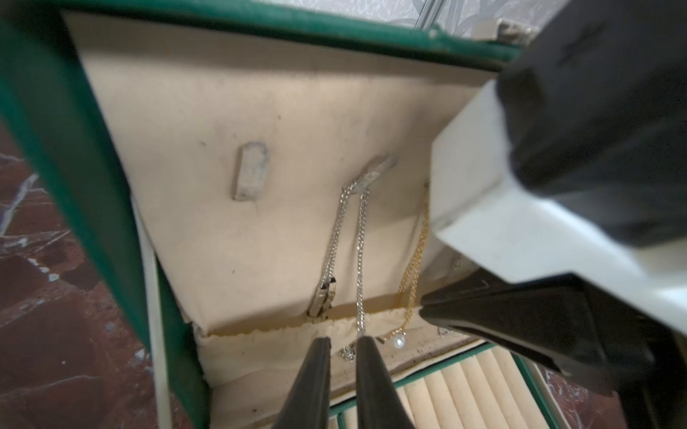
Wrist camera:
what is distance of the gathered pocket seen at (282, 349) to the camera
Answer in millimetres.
The depth is 132 millimetres.

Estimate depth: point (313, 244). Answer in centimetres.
Its depth is about 10.8 centimetres.

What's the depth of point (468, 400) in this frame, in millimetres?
About 166 millimetres.

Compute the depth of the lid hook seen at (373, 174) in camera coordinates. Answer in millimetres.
About 96 millimetres from the camera.

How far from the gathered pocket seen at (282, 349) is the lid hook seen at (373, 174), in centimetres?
Around 10.2 centimetres.

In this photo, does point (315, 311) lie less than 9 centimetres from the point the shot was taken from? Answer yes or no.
no

